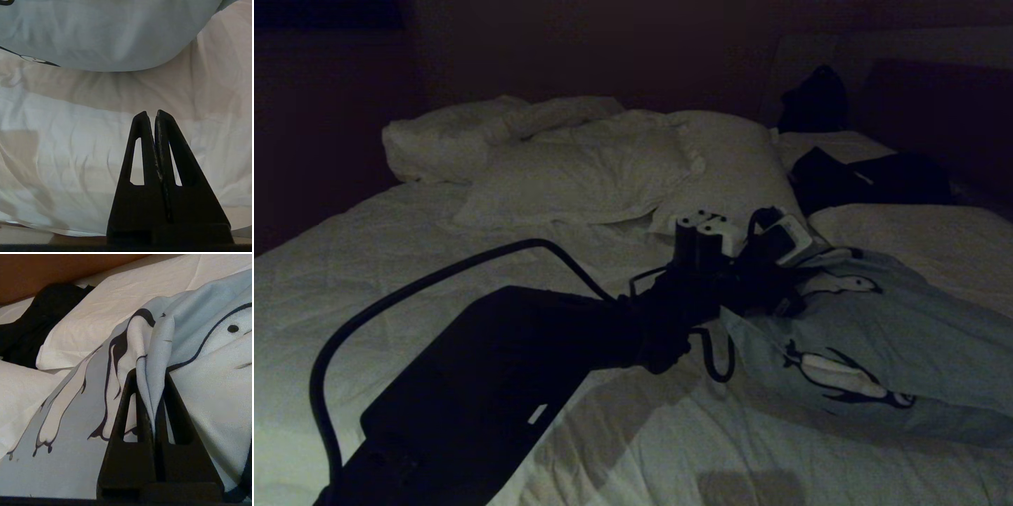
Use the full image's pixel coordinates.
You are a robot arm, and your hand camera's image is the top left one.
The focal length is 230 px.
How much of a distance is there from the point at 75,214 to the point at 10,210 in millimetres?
134

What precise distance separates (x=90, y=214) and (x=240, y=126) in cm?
24.0

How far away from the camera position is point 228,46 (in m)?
0.35

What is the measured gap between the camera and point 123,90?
1.300 ft

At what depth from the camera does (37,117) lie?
0.37 m

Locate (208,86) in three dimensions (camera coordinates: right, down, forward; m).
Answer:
(0.125, -0.060, 0.336)

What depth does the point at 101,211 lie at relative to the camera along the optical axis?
330 mm

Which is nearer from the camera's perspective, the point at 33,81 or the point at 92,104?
the point at 92,104

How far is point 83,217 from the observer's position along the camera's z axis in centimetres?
34.6

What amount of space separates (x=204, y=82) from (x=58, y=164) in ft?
0.84

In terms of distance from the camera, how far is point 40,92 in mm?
409

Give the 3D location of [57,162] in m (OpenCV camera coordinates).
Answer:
(-0.100, 0.054, 0.339)

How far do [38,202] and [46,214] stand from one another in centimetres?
2.3

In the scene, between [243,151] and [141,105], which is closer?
[243,151]

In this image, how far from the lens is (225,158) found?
0.25 m

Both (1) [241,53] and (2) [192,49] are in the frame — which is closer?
(1) [241,53]

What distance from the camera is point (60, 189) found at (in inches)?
13.45

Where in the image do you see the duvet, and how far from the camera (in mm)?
(46,150), 345 mm

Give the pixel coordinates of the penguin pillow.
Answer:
(94, 35)
